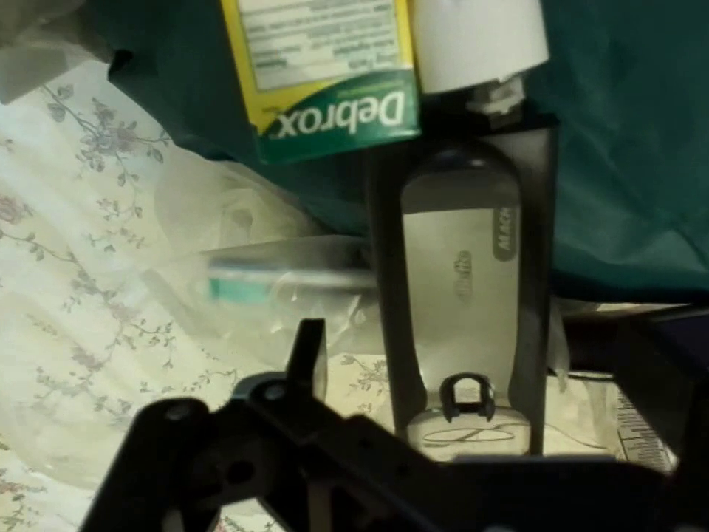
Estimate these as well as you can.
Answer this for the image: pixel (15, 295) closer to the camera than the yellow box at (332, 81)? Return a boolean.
False
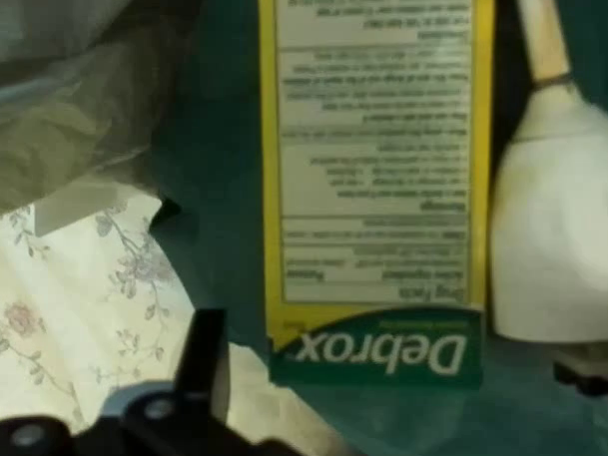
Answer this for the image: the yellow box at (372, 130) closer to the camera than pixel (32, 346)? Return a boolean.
True
